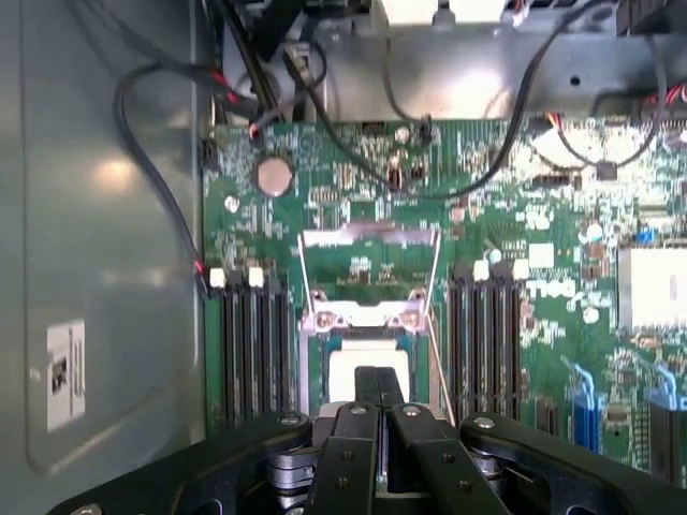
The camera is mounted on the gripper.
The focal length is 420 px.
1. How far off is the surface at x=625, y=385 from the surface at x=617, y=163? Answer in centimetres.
12.0 centimetres.
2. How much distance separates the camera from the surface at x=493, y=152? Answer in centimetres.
22.8 centimetres.
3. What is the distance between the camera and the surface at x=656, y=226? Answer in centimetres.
22.5 centimetres.
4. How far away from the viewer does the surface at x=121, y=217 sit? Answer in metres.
0.159 metres.
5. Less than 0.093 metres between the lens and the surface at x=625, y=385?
No.
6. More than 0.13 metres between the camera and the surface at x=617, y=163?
Yes.
